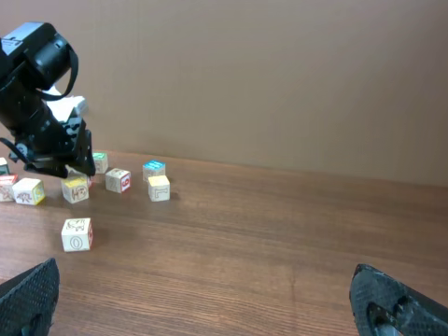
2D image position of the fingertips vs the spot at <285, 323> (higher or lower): Higher.
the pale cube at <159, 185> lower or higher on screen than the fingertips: Higher.
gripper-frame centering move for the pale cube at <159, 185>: 7.5 cm to the left, then 15.4 cm down.
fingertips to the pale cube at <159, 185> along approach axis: 35.2 cm.
